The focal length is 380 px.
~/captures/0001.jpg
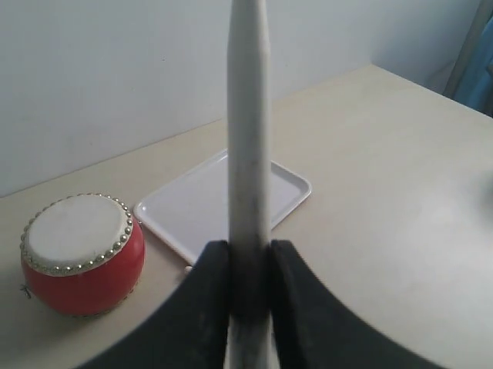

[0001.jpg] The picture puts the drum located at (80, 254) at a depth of 416mm.
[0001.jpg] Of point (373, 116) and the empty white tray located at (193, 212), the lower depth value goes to the empty white tray located at (193, 212).
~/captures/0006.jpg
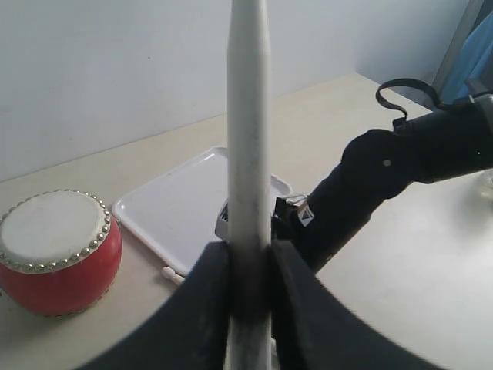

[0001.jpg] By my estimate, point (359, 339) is 67mm from the camera.
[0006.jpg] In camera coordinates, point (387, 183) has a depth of 356mm.
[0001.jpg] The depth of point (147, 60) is 651mm.
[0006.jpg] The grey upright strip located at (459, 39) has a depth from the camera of 1356mm.
